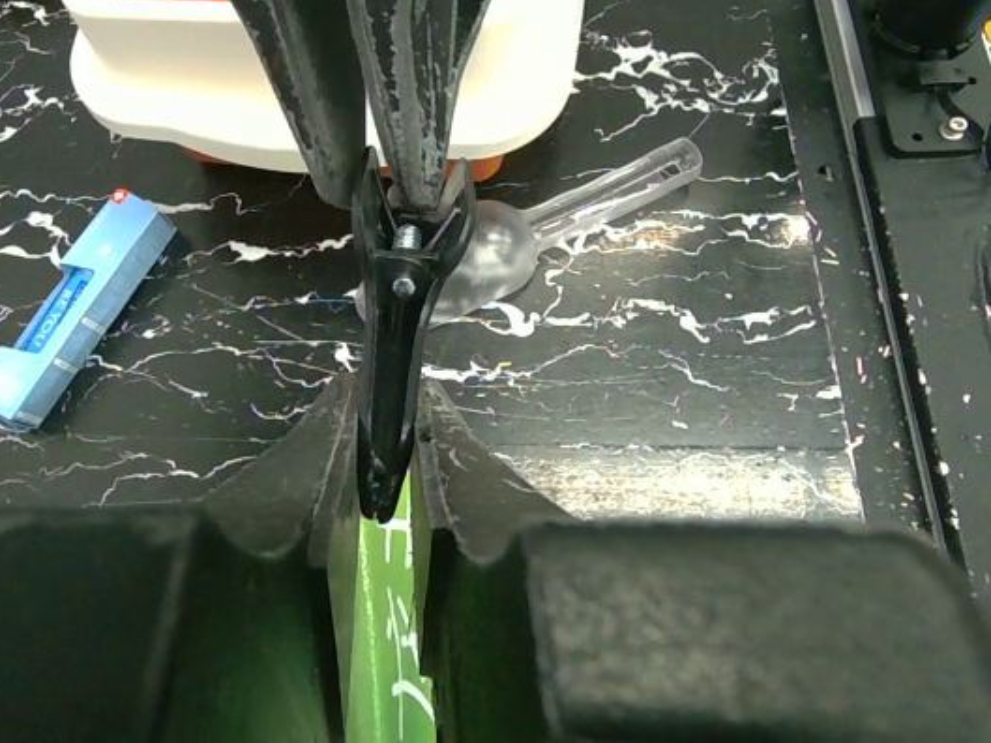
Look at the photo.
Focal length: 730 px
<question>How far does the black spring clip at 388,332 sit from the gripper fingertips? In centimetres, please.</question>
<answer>2.2 centimetres</answer>
